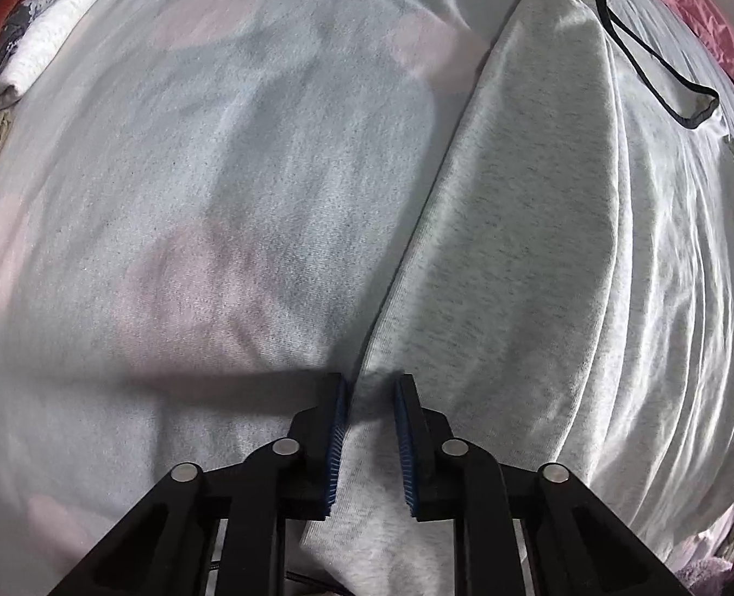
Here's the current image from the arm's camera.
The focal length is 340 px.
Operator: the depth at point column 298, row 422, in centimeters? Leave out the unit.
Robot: 9.1
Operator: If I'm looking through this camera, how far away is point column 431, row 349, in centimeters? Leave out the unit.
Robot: 12.4
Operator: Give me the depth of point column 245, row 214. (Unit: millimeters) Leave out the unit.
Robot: 122
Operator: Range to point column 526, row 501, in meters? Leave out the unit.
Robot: 0.062
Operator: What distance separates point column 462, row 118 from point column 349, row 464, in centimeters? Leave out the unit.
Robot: 16.0
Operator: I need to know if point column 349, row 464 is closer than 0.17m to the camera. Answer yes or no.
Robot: Yes.
